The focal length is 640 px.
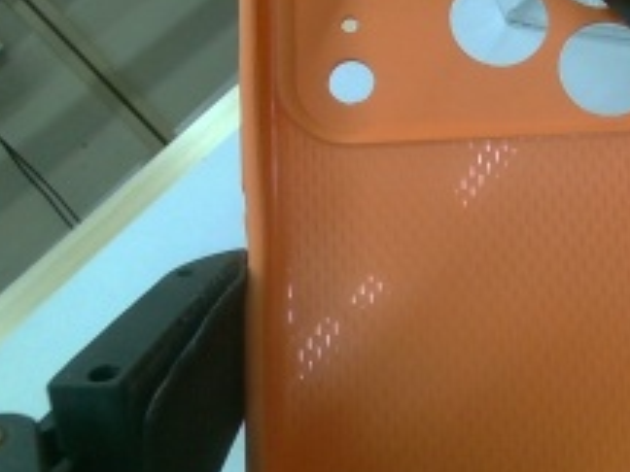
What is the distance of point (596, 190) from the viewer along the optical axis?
0.088m

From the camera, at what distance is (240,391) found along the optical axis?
8.8 centimetres

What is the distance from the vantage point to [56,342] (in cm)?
36.8

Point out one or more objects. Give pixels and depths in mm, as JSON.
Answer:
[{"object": "case", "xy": [503, 336], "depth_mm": 88}]

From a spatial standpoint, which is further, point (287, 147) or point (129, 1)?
point (129, 1)

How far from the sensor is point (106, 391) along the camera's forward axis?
2.52 inches

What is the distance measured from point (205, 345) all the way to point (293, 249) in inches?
0.85

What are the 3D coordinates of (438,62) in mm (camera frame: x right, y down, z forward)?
(19, -27, 95)

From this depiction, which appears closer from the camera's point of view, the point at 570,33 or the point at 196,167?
the point at 570,33

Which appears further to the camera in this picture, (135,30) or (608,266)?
(135,30)

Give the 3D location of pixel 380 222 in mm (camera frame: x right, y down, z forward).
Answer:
(10, -2, 93)

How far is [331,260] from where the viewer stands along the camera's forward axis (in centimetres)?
9.3

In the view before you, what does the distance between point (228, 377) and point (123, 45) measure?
1483 mm

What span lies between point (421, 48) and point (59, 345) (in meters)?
0.318

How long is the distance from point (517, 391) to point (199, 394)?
0.141 feet

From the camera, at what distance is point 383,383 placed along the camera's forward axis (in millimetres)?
90

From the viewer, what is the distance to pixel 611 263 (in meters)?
0.086

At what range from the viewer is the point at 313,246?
94mm
